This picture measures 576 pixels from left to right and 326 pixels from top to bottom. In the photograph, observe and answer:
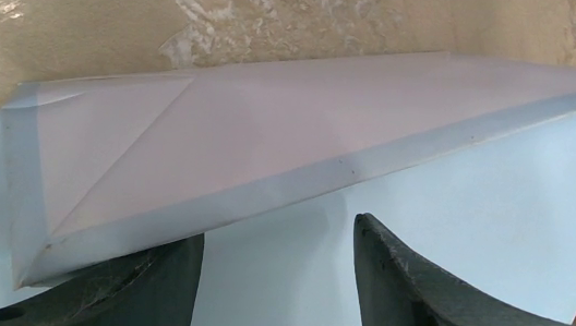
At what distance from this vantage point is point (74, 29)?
0.584ft

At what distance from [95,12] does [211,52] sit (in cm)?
4.8

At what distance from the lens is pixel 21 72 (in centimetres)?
17.4

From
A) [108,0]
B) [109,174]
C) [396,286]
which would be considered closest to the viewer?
[396,286]

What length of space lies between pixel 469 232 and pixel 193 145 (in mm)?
107

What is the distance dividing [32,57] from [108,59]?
0.03 meters

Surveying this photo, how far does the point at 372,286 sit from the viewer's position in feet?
0.38

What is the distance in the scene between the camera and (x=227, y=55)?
0.671ft

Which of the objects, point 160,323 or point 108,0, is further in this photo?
point 108,0

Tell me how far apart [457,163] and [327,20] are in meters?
0.10

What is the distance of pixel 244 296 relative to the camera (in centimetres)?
15.8

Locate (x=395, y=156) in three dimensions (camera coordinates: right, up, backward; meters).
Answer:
(0.032, 0.002, -0.140)

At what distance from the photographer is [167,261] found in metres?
0.11

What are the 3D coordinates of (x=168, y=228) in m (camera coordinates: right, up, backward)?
(-0.029, -0.016, -0.115)

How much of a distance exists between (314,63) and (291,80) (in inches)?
1.40

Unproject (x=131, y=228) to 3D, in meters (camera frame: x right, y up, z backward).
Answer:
(-0.037, -0.015, -0.111)

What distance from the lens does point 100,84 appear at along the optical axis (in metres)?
0.18

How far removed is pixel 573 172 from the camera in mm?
178

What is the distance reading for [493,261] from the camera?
0.597ft

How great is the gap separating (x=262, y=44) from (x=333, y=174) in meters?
0.10

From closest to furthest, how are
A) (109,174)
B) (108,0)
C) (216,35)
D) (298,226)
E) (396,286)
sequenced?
(396,286)
(109,174)
(298,226)
(108,0)
(216,35)

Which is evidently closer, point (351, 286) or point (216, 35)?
point (351, 286)

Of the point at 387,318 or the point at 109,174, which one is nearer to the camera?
the point at 387,318
